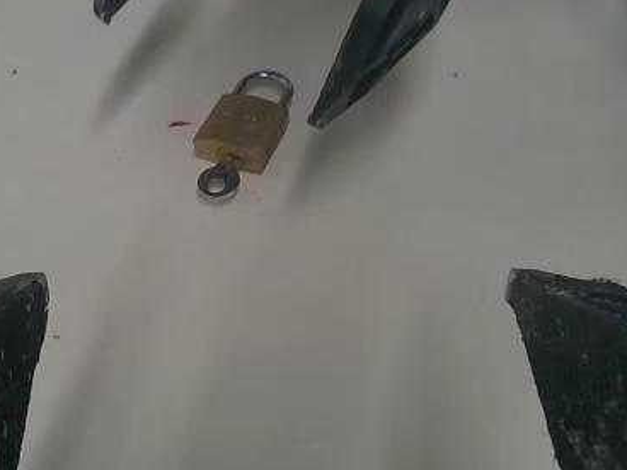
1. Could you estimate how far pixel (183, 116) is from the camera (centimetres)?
22.0
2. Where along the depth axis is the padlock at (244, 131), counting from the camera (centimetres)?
20.8
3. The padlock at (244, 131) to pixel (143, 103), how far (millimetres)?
41
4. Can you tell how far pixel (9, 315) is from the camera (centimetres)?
8.3
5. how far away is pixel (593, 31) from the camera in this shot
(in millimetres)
255
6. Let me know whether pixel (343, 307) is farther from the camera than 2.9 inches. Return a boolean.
true
